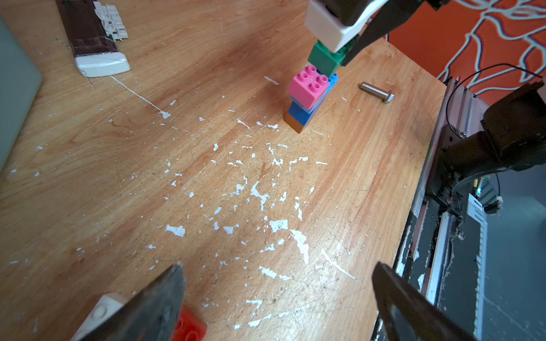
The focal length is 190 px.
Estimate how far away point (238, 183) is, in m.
0.238
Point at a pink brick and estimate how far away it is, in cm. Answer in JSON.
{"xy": [310, 83], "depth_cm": 20.7}
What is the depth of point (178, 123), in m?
0.250
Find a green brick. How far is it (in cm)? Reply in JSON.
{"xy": [327, 60], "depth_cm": 19.9}
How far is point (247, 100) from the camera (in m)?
0.297
